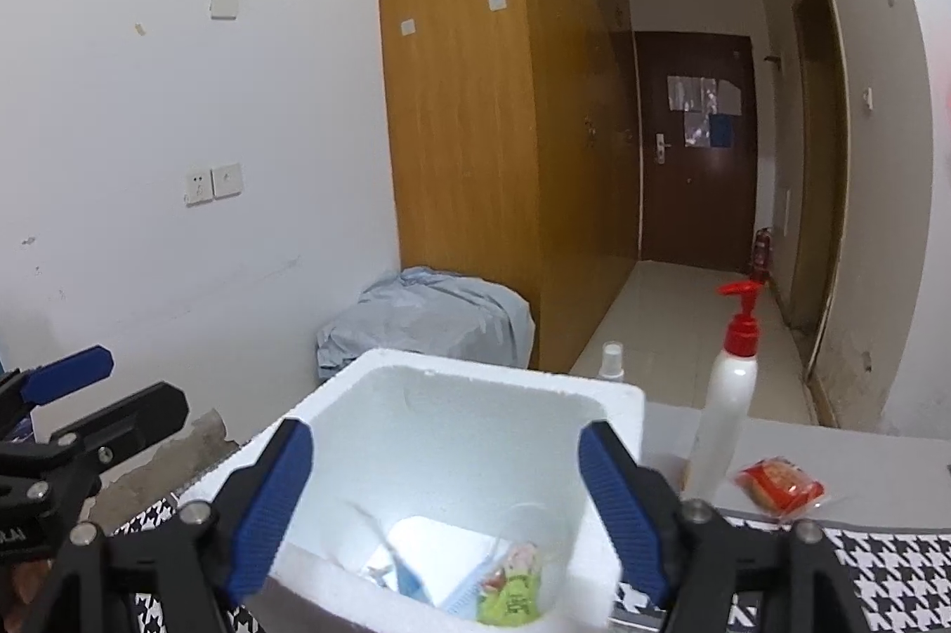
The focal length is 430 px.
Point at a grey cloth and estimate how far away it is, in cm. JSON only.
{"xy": [418, 310], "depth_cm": 141.1}
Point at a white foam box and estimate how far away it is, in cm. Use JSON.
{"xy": [457, 443], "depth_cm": 27.1}
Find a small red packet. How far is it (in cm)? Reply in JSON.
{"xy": [773, 484], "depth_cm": 28.0}
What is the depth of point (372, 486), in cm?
27.4
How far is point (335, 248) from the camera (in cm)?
142.4
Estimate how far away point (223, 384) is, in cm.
112.3
